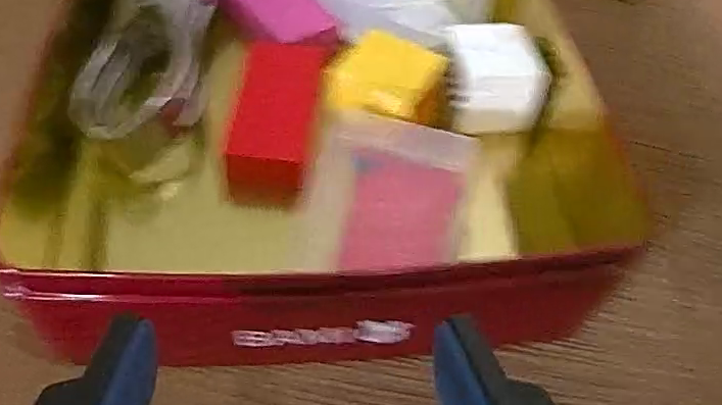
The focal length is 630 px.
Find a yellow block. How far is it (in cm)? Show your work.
Position in the image: (387, 71)
Opposite edges: (329, 68), (446, 84)
Size in pixels = √((446 - 329)² + (84 - 68)²) = 118 px
Real size ≈ 3.9 cm
Distance from the camera = focal length · real size / size in pixels = 630 · 3.9 / 118 = 20.8 cm
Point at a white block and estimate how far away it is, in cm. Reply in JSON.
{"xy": [496, 77], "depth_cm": 19.6}
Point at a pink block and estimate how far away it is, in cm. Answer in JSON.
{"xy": [278, 2], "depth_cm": 24.6}
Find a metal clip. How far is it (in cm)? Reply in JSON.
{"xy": [139, 66], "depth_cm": 23.0}
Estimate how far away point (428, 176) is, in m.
0.19
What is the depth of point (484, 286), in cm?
14.3
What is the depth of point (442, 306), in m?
0.15
